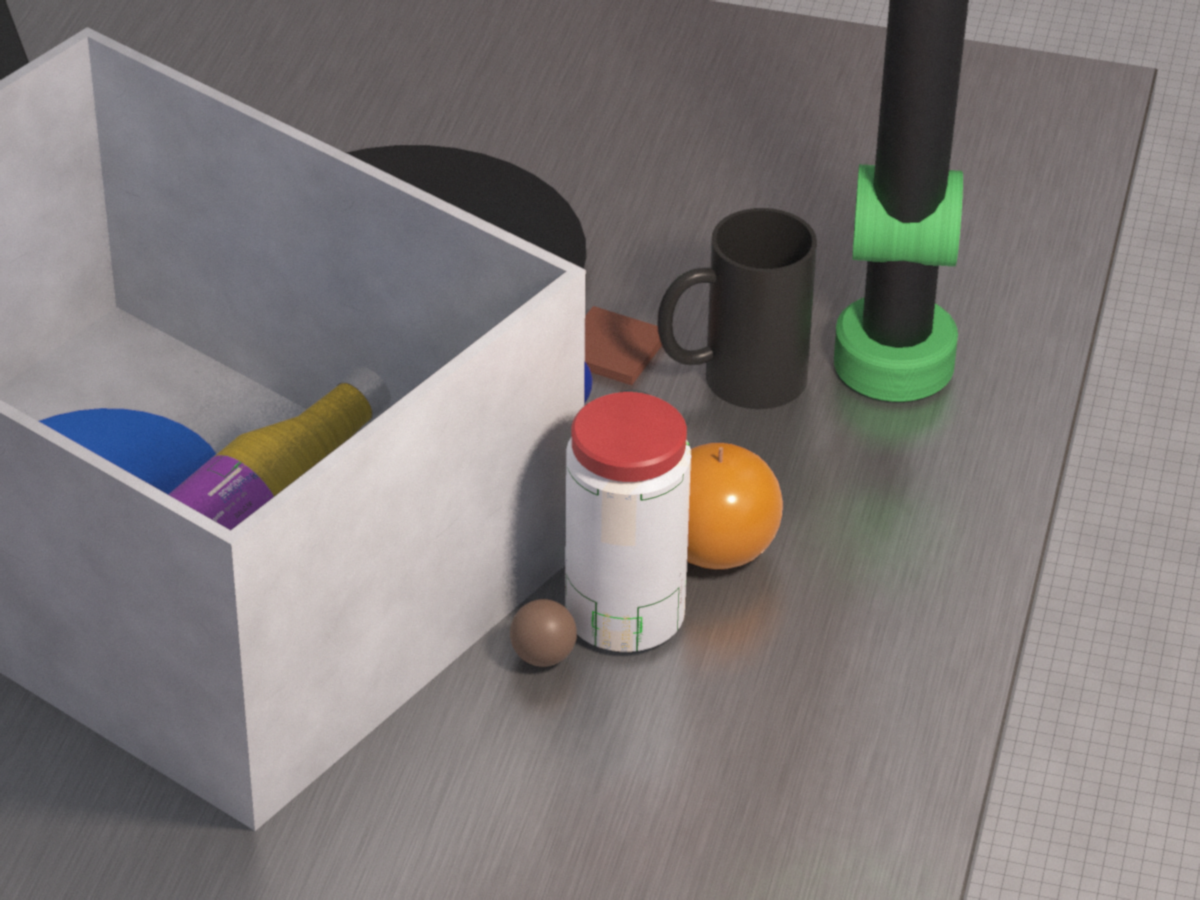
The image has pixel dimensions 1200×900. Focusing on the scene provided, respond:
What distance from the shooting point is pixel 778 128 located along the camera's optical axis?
2406 millimetres

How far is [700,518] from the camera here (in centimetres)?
200.4

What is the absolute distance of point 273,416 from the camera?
215.1 centimetres

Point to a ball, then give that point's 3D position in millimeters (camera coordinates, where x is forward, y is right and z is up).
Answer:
(543, 632), at (1958, -33, -108)

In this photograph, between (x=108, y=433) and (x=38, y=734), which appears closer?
(x=38, y=734)

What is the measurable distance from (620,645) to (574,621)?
32mm

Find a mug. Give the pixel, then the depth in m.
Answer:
(752, 308), 2.113 m

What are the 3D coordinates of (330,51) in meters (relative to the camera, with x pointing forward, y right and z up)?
(2.474, -0.201, 0.297)

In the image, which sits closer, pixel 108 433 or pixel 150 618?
pixel 150 618

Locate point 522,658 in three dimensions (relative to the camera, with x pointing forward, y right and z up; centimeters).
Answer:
(197.3, -4.6, -12.4)

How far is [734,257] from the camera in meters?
2.160

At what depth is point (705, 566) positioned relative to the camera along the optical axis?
203.1cm

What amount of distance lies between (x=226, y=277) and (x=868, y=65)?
578 mm

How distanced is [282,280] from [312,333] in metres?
0.039

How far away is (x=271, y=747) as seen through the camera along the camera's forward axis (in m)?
1.858

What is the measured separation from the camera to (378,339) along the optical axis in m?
2.068

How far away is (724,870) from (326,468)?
323 millimetres

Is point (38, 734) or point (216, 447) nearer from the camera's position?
point (38, 734)

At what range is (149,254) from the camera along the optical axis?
2.178 m
